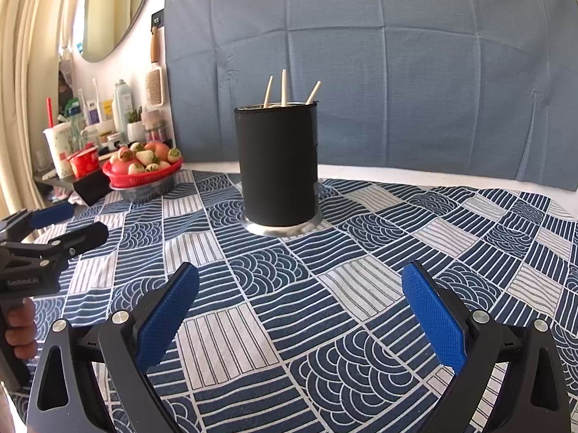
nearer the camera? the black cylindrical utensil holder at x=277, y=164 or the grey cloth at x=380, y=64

black cylindrical utensil holder

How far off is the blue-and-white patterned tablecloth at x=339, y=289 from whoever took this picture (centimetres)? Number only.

23.1

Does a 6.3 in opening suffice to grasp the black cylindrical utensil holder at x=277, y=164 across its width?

yep

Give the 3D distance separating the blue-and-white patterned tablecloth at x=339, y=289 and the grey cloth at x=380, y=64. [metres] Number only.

0.432

